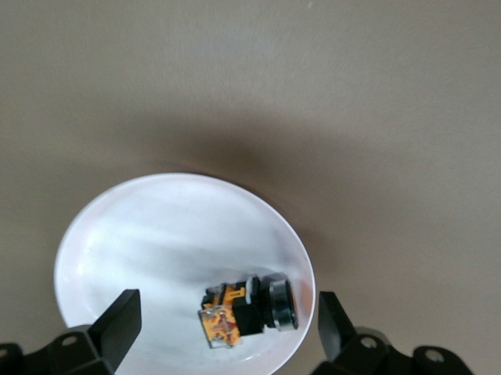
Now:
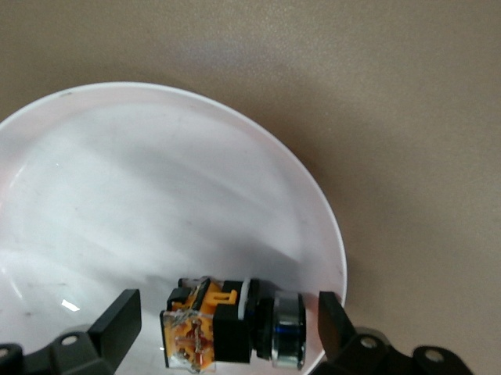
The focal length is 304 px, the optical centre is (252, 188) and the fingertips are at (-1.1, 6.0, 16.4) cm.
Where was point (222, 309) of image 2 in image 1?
[236, 300]
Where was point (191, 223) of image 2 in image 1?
[203, 249]
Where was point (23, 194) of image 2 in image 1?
[91, 256]
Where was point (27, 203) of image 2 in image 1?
[95, 262]
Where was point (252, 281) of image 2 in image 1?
[254, 279]
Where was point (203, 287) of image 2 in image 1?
[222, 290]
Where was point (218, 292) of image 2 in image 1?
[233, 291]
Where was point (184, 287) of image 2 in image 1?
[210, 293]
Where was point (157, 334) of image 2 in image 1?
[199, 328]
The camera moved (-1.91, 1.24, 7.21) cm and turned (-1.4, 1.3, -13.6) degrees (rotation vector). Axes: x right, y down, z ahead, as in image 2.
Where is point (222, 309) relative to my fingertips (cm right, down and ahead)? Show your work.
Match in image 1: (236, 300)
Lens distortion: small
With the camera's turn undone = (236, 300) rotated by (1.4, -1.3, 13.6) degrees = (204, 284)
Shift in y = 284 - 309 = -25 px
Pixels from centre = 284 - 188 = 96 px
Depth = (focal length · move down - pixels from centre · move ahead) / shift = (304 · 1.24 - 96 · 7.21) / (-25) = (376.96 - 692.16) / (-25) = -315.2 / (-25) = 12.6 cm
Right of the camera = (x - centre x) · depth / focal length = (222 - 252) · 12.6 / 304 = -1.2 cm
Down from the camera = (y - centre y) · depth / focal length = (309 - 188) · 12.6 / 304 = 5.0 cm
Offset = (right, down, depth) - fingertips = (-1.2, 5.0, 12.6) - (-1.1, 6.0, 16.4) = (-0.1, -1.0, -3.8) cm
Between the fingers? maybe
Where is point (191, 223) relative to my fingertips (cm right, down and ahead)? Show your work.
Match in image 1: (203, 249)
Lens distortion: small
With the camera's turn undone = (203, 249) rotated by (1.4, -1.3, 13.6) degrees = (184, 228)
Shift in x = 184 - 191 = -7 px, too small to triangulate
Depth by eye ≈ 14.6 cm
Right of the camera = (x - centre x) · depth / focal length = (191 - 252) · 14.6 / 304 = -2.9 cm
Down from the camera = (y - centre y) · depth / focal length = (223 - 188) · 14.6 / 304 = 1.7 cm
Offset = (right, down, depth) - fingertips = (-2.9, 1.7, 14.6) - (-1.1, 6.0, 16.4) = (-1.8, -4.3, -1.8) cm
Between the fingers? no
